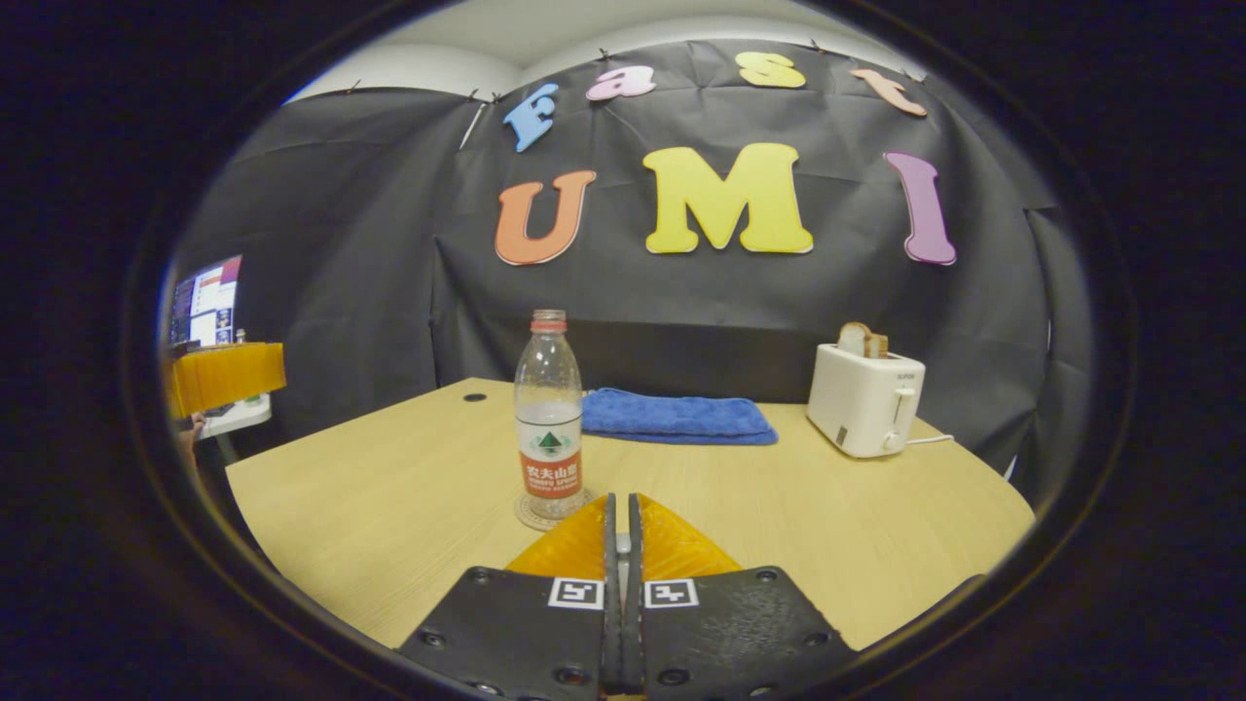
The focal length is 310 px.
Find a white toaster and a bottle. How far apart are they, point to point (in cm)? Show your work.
White toaster: pixel (867, 387), depth ≈ 33.7 cm
Bottle: pixel (547, 373), depth ≈ 25.0 cm
Gap in the image plane ≈ 39.6 cm
Depth gap = 33.7 − 25.0 = 8.7 cm
Total distance = √(gap in the image plane² + depth gap²) = √(39.6² + 8.7²) = 40.5 cm
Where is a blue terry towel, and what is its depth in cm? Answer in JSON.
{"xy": [659, 420], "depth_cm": 52.2}
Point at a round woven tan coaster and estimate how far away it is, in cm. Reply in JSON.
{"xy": [526, 514], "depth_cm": 27.6}
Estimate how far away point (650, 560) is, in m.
0.084
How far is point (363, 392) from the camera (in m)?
0.752
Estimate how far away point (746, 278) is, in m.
0.588
